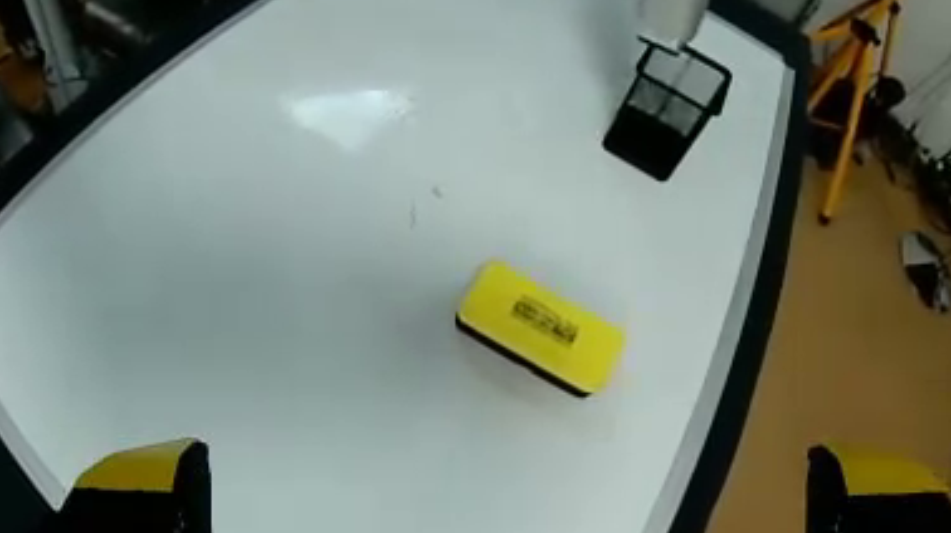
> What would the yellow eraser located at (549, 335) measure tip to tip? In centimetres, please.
11.1 centimetres
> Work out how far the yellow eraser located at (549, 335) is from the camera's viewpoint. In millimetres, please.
344 millimetres
